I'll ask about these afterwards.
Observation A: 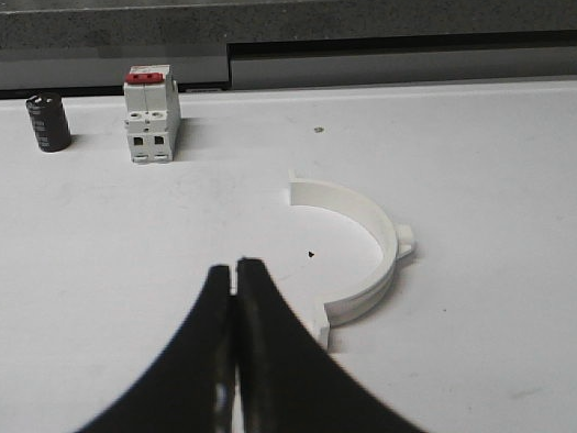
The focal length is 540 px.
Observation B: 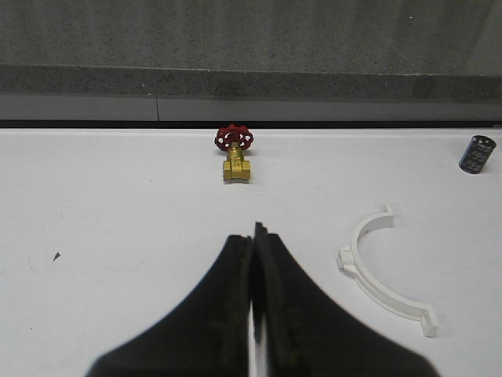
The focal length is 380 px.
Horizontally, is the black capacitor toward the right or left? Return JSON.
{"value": "right"}
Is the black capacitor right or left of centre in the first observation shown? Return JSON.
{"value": "left"}
